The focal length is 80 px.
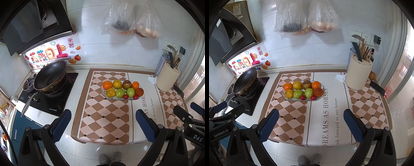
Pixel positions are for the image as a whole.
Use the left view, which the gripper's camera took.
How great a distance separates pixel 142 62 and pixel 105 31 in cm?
38.7

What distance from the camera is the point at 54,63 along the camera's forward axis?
549mm

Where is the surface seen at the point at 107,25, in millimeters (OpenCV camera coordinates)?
(22, -295, 289)

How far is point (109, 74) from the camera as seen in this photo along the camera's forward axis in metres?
0.619

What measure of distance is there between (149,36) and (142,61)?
272 millimetres

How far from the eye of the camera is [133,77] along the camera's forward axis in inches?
23.18

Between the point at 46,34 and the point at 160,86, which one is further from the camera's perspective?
the point at 160,86

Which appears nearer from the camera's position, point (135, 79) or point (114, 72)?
point (135, 79)

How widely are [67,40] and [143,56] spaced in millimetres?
610

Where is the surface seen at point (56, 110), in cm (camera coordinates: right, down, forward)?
(-30.2, 15.1, 42.8)

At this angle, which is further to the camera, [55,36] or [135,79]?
[135,79]

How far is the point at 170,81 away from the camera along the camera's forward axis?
0.404 meters

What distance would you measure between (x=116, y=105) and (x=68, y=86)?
14.68 inches

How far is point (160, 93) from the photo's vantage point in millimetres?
480

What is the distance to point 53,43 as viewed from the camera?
1.609ft

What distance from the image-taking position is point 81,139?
0.337 metres

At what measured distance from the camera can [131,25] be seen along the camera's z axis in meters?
0.318
